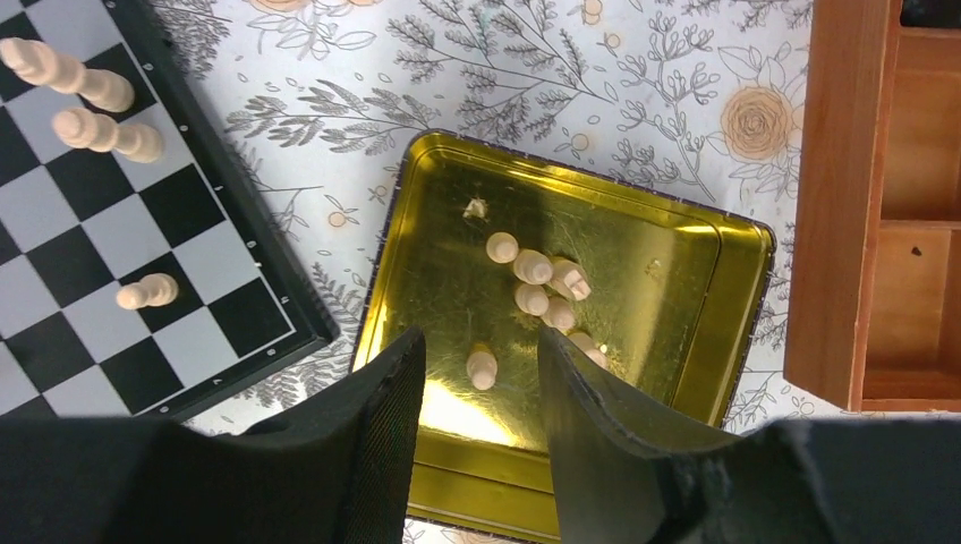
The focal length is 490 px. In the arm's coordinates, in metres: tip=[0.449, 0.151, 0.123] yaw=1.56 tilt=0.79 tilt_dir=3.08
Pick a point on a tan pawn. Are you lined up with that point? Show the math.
Tan pawn: at (151, 291)
Going straight down, the gripper lands at: (476, 294)
Error right in the picture: about -0.153 m
Error up in the picture: about 0.006 m
Picture right, in the arm's axes = (cos(yaw), sin(yaw)) = (cos(1.56), sin(1.56)) = (0.011, 1.000)
Picture up, in the arm's axes = (-sin(yaw), cos(yaw)) = (-1.000, 0.011)
Move = error right * picture right + error up * picture up = -0.153 * (0.011, 1.000) + 0.006 * (-1.000, 0.011) = (-0.008, -0.153) m
Target = tip + move = (0.449, 0.151) + (-0.008, -0.153) = (0.441, -0.002) m
Length of the move = sqrt((-0.008)^2 + (-0.153)^2) = 0.153 m
Lined up (within 0.02 m)? 0.153 >= 0.02, so no
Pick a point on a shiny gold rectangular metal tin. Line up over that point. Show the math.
Shiny gold rectangular metal tin: at (672, 257)
Going straight down, the gripper lands at: (476, 294)
Error right in the picture: about 0.107 m
Error up in the picture: about 0.018 m
Picture right, in the arm's axes = (cos(yaw), sin(yaw)) = (cos(1.56), sin(1.56)) = (0.011, 1.000)
Picture up, in the arm's axes = (-sin(yaw), cos(yaw)) = (-1.000, 0.011)
Move = error right * picture right + error up * picture up = 0.107 * (0.011, 1.000) + 0.018 * (-1.000, 0.011) = (-0.017, 0.107) m
Target = tip + move = (0.449, 0.151) + (-0.017, 0.107) = (0.432, 0.258) m
Length of the move = sqrt((-0.017)^2 + 0.107^2) = 0.108 m
Already lined up (within 0.02 m)? 0.108 >= 0.02, so no
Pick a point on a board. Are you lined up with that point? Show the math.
Board: at (111, 220)
Going straight down, the gripper lands at: (476, 294)
Error right in the picture: about -0.177 m
Error up in the picture: about 0.041 m
Picture right, in the arm's axes = (cos(yaw), sin(yaw)) = (cos(1.56), sin(1.56)) = (0.011, 1.000)
Picture up, in the arm's axes = (-sin(yaw), cos(yaw)) = (-1.000, 0.011)
Move = error right * picture right + error up * picture up = -0.177 * (0.011, 1.000) + 0.041 * (-1.000, 0.011) = (-0.043, -0.177) m
Target = tip + move = (0.449, 0.151) + (-0.043, -0.177) = (0.406, -0.026) m
Length of the move = sqrt((-0.043)^2 + (-0.177)^2) = 0.182 m
Lined up (within 0.02 m)? 0.182 >= 0.02, so no
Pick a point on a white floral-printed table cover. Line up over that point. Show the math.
White floral-printed table cover: at (641, 90)
Going straight down, the gripper lands at: (476, 294)
Error right in the picture: about 0.089 m
Error up in the picture: about 0.107 m
Picture right, in the arm's axes = (cos(yaw), sin(yaw)) = (cos(1.56), sin(1.56)) = (0.011, 1.000)
Picture up, in the arm's axes = (-sin(yaw), cos(yaw)) = (-1.000, 0.011)
Move = error right * picture right + error up * picture up = 0.089 * (0.011, 1.000) + 0.107 * (-1.000, 0.011) = (-0.106, 0.090) m
Target = tip + move = (0.449, 0.151) + (-0.106, 0.090) = (0.343, 0.241) m
Length of the move = sqrt((-0.106)^2 + 0.090^2) = 0.139 m
Already lined up (within 0.02 m)? 0.139 >= 0.02, so no
